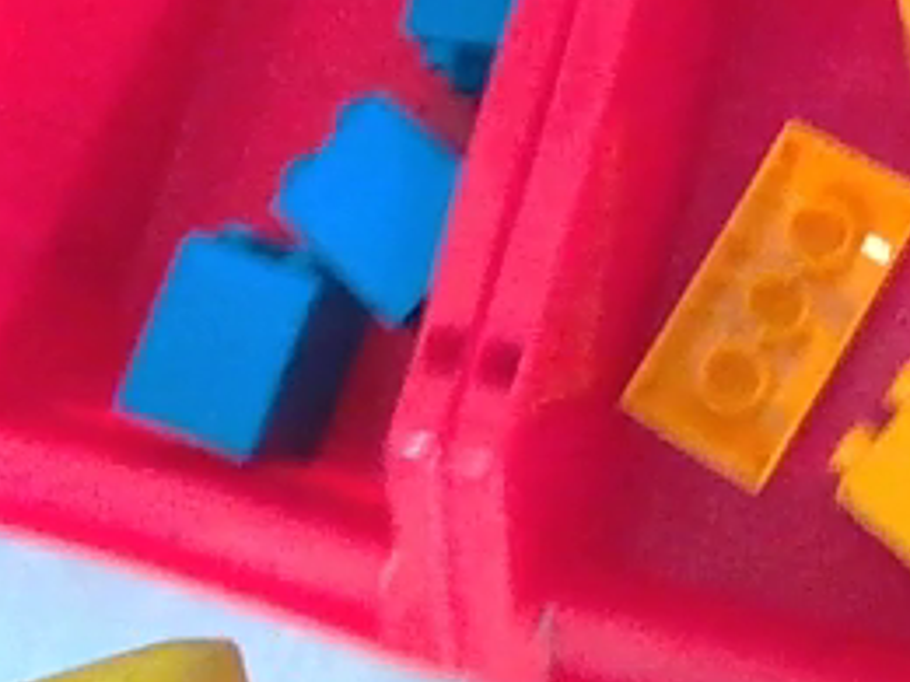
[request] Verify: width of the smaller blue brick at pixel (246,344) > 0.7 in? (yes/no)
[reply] yes
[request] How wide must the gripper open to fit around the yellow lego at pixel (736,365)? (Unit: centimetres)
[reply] 3.2 cm
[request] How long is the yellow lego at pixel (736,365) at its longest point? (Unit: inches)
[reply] 2.6 in
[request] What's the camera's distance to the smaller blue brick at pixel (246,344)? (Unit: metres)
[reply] 0.270 m
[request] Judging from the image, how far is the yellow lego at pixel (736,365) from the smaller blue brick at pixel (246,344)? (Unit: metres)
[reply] 0.096 m
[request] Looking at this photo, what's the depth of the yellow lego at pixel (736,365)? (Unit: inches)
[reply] 10.3 in
